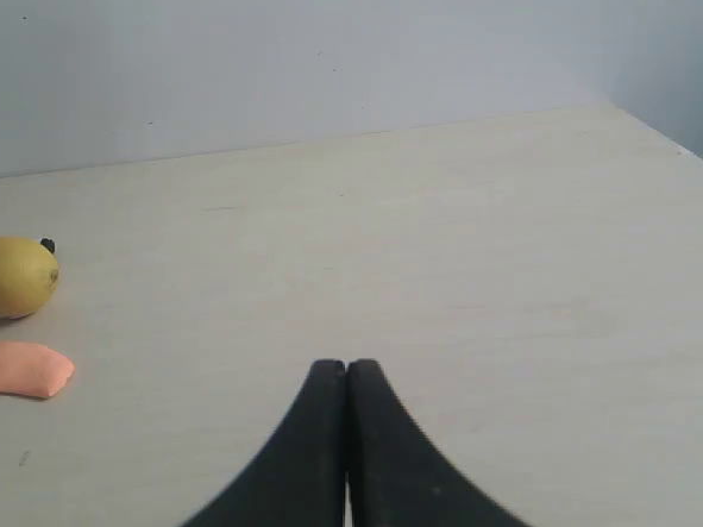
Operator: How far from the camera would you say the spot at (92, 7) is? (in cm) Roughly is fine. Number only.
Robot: 56
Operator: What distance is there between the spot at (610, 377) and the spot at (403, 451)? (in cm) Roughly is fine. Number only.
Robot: 31
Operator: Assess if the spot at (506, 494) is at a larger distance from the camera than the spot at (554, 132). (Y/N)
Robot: N
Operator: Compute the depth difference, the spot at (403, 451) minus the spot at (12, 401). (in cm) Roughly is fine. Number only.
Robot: -29
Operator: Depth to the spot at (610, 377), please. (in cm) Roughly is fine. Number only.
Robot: 35
